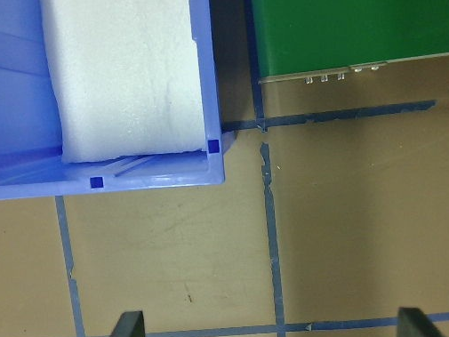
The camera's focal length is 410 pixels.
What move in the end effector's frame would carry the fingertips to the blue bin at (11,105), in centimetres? left: 21.3 centimetres / up: 9.2 centimetres / forward: 21.5 centimetres
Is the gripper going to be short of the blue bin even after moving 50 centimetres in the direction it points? no
